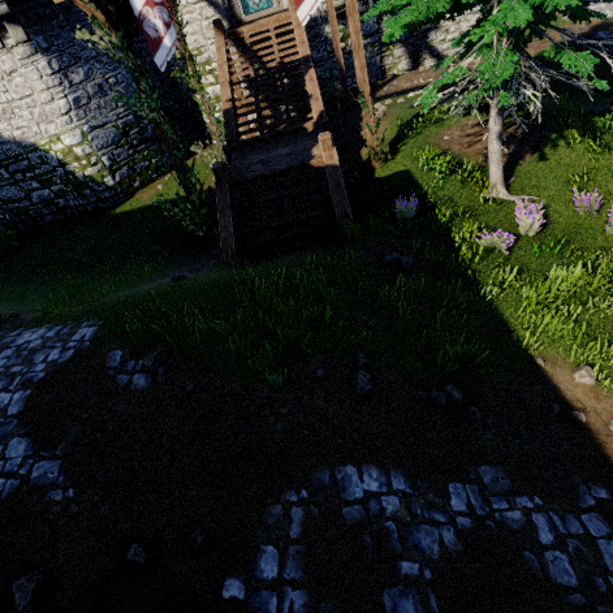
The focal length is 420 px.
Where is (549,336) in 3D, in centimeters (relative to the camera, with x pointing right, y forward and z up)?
(398, 732, -43)

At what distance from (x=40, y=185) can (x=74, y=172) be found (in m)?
1.87

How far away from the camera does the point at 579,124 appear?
1147 centimetres

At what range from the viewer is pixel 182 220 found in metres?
12.9

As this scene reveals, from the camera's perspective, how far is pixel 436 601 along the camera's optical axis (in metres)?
4.86

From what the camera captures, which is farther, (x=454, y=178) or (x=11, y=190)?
(x=11, y=190)

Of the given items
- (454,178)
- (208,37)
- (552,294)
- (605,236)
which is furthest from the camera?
(208,37)

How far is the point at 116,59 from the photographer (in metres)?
9.78

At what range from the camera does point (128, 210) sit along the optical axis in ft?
58.4

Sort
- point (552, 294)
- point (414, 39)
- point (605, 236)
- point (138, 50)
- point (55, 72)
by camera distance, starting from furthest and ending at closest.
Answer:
point (414, 39) > point (138, 50) > point (55, 72) > point (605, 236) > point (552, 294)

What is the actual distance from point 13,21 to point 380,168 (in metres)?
14.1

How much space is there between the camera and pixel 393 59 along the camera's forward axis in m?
20.6

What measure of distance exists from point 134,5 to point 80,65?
8.91 metres

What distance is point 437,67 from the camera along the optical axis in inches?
423

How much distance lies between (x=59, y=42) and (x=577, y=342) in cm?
1931

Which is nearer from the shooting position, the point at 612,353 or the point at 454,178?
the point at 612,353

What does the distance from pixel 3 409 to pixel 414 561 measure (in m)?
5.88

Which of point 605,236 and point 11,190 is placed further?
point 11,190

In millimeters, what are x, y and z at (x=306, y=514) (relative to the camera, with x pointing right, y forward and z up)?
(-35, 5269, -2427)

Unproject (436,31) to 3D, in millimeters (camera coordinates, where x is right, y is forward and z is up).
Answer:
(6479, 20096, 13886)

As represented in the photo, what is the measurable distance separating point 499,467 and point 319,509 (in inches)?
97.6

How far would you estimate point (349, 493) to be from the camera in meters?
5.49

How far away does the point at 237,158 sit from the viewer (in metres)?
12.6
